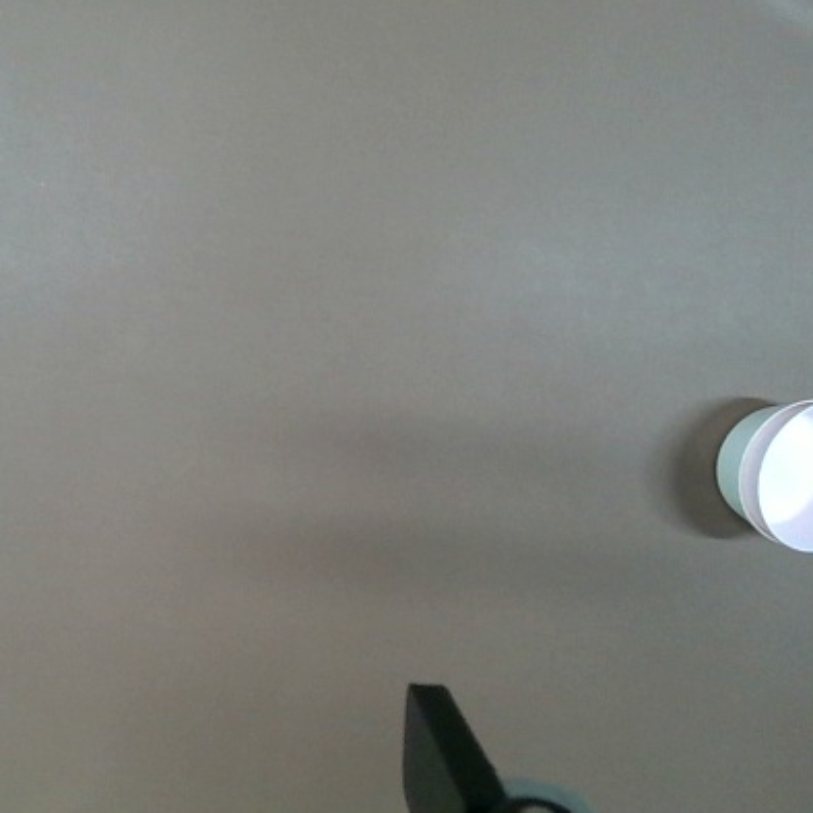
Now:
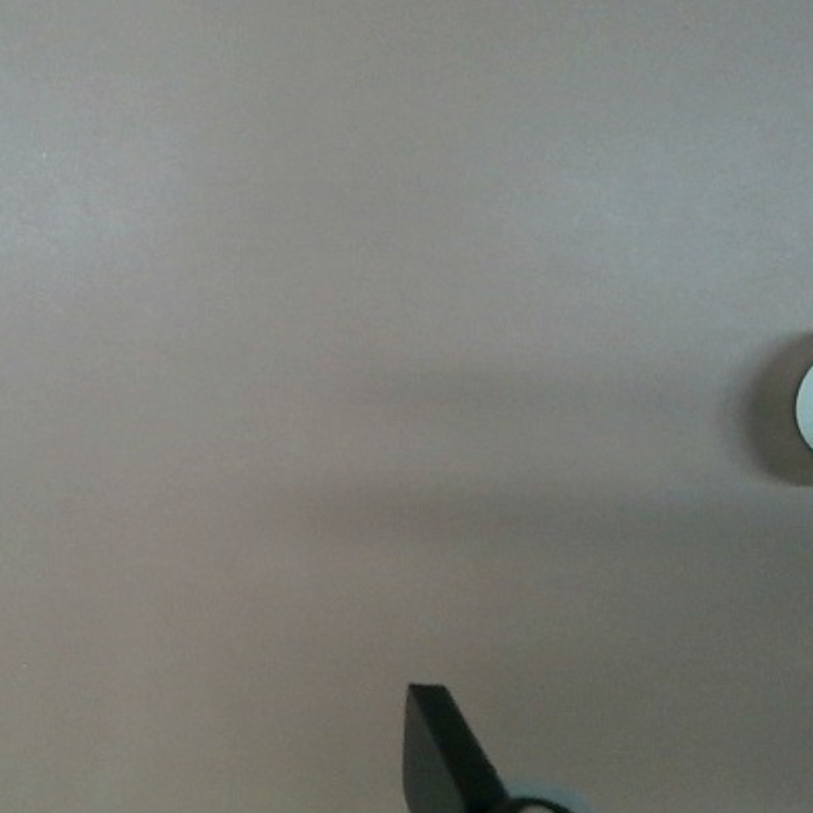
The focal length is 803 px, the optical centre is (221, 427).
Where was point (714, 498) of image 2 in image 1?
[648, 549]
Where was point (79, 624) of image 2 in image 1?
[42, 645]
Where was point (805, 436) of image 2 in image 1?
[724, 493]
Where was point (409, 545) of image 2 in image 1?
[368, 581]
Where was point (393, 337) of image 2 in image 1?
[364, 382]
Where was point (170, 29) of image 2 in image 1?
[173, 76]
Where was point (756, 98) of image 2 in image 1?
[697, 188]
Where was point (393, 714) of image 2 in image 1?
[344, 745]
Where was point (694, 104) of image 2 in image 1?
[644, 188]
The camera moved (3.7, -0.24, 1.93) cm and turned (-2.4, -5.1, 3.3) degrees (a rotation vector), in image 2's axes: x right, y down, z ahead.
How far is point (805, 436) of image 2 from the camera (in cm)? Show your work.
Same point in image 1: (724, 493)
Lens distortion: too large to triangulate
Depth ~ 58.8 cm
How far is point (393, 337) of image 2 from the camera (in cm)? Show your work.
Same point in image 1: (364, 382)
Lens distortion: small
With the camera's turn undone = (364, 382) rotated by (2.4, 5.1, -3.3) degrees = (436, 336)
Shift in x = 436 - 393 = 43 px
Pixels from centre = 436 - 221 = 215 px
Depth = (focal length * move right - pixels from centre * move ahead) / shift = (803 * 3.7 - 215 * 1.93) / 43 = (2971.1 - 414.95) / 43 = 2556.15 / 43 = 59.4 cm
